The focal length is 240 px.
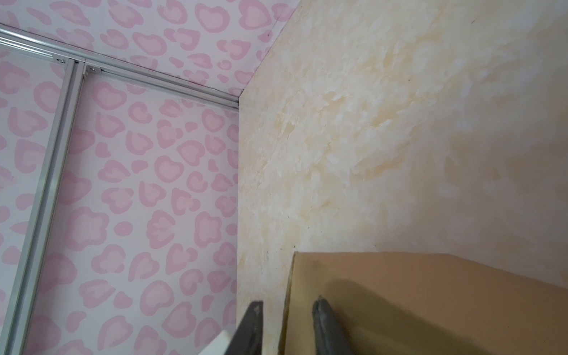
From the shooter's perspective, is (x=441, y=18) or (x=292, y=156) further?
(x=292, y=156)

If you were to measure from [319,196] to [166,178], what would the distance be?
47.5 centimetres

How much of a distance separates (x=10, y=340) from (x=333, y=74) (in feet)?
2.26

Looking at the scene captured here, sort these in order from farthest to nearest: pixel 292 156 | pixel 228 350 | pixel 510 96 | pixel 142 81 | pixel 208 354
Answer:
pixel 142 81 → pixel 292 156 → pixel 510 96 → pixel 208 354 → pixel 228 350

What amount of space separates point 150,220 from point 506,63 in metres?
0.69

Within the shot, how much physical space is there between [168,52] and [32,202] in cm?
42.5

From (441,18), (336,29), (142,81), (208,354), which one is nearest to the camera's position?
(208,354)

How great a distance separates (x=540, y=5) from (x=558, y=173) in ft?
0.36

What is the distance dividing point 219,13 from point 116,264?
0.57 m

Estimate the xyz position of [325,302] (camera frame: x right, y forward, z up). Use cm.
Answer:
(1.6, 9.0, -4.3)

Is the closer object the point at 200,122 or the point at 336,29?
the point at 336,29

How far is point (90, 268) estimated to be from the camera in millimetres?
534

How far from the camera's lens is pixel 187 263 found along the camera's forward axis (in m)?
0.63

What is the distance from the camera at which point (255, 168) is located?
562 mm

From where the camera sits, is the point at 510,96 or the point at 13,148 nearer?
the point at 510,96

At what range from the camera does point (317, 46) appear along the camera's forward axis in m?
0.40

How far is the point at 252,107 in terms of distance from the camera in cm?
62.0

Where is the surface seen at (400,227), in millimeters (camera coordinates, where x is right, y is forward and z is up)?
(114, 235, -46)

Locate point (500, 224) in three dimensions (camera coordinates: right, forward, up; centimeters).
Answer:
(15.4, 17.0, -3.1)

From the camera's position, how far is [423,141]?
0.23 metres

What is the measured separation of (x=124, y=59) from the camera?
62.7cm

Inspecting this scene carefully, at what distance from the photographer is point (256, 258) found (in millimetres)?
506

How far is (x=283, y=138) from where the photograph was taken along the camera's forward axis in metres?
0.46
